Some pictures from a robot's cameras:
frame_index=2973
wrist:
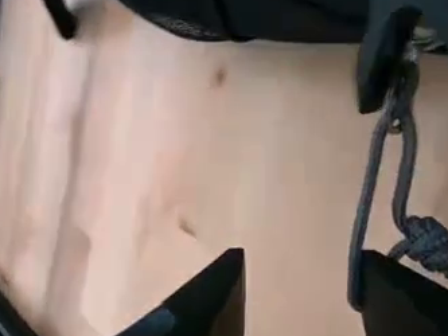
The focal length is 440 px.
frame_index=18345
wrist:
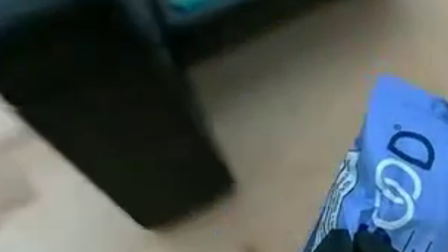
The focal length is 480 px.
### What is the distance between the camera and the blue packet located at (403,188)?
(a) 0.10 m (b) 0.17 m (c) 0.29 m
a

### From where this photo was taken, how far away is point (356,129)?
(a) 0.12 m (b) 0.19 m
b

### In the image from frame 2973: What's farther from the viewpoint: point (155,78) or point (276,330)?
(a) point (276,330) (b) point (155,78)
b

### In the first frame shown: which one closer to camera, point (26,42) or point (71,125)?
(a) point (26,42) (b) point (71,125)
b

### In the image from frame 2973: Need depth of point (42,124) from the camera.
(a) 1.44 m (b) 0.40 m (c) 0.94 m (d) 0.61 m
b

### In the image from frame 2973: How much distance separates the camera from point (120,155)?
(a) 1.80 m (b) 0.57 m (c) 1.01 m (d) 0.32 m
d

